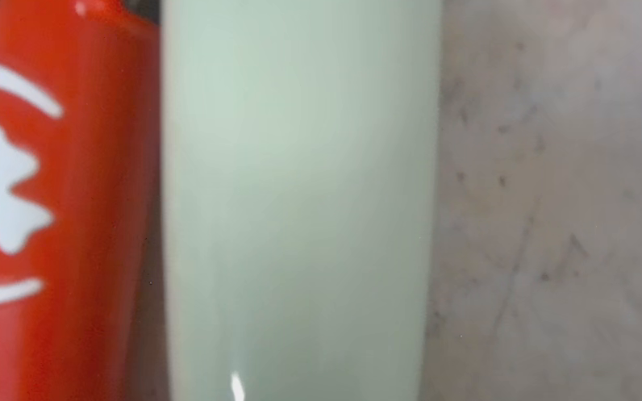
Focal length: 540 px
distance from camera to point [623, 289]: 8.1 cm
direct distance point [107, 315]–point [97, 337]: 0.3 cm
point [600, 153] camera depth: 8.1 cm
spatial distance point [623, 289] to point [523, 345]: 1.7 cm
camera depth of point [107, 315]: 8.4 cm
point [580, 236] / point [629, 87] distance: 2.2 cm
